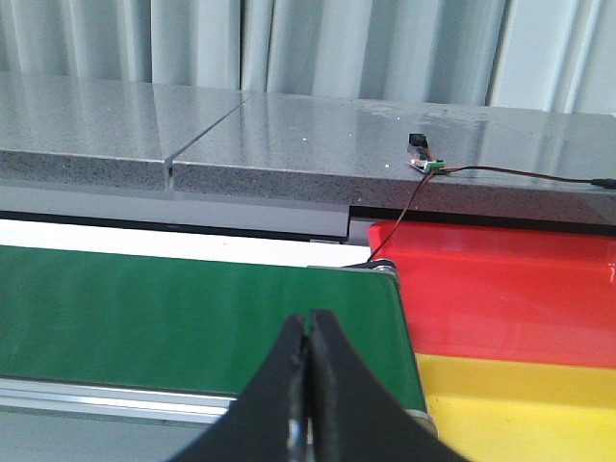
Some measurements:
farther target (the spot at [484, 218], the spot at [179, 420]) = the spot at [484, 218]
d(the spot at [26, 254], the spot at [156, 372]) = 19.3 cm
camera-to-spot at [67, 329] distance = 30.9 cm
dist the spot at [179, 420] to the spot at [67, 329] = 10.0 cm
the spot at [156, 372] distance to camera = 27.9 cm
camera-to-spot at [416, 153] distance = 63.3 cm
